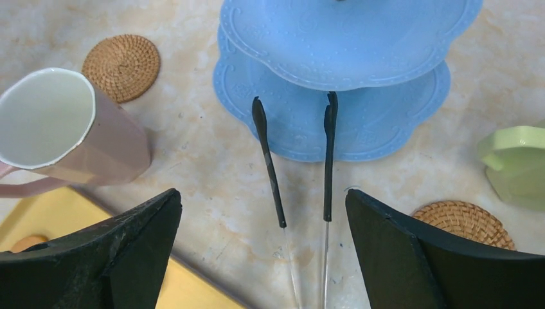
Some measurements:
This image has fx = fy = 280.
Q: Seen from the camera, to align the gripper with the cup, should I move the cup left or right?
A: Right
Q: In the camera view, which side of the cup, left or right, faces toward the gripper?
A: Right
